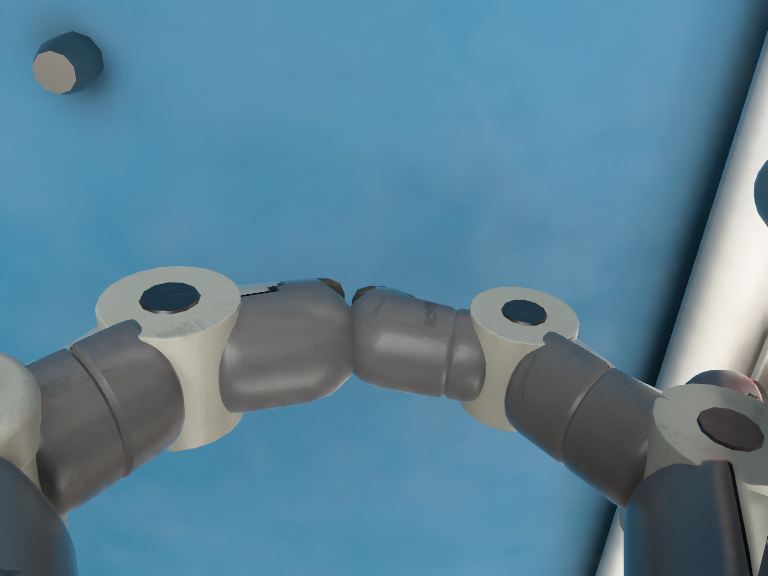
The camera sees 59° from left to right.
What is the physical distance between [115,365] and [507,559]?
275 millimetres

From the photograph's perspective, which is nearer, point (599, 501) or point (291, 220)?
point (291, 220)

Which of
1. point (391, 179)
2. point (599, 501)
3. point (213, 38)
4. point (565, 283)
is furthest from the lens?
point (599, 501)

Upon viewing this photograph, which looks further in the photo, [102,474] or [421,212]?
[421,212]

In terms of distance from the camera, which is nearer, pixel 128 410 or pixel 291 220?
pixel 128 410

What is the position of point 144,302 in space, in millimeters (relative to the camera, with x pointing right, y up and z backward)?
(-43, -3, -123)

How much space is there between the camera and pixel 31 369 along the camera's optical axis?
0.340 feet

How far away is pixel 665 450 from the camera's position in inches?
4.06

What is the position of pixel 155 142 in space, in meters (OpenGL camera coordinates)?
(-0.075, 0.048, -0.224)

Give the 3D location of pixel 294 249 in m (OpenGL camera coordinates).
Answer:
(-0.032, 0.014, -0.245)

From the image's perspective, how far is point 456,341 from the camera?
5.11 inches

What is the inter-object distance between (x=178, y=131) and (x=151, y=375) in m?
0.13

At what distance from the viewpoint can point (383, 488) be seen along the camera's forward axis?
30.7 centimetres

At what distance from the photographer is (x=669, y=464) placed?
0.10 m

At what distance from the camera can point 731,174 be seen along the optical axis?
21.6 cm

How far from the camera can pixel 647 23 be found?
20.8 centimetres

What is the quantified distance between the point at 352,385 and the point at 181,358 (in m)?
0.16

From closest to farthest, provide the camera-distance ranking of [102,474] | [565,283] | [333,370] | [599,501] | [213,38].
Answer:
[102,474] < [333,370] < [213,38] < [565,283] < [599,501]

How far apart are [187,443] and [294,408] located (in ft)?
0.52

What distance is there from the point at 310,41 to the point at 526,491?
21.5 centimetres

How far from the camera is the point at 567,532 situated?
12.81 inches

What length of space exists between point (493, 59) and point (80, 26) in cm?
12.5

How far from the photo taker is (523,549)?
33.1 centimetres
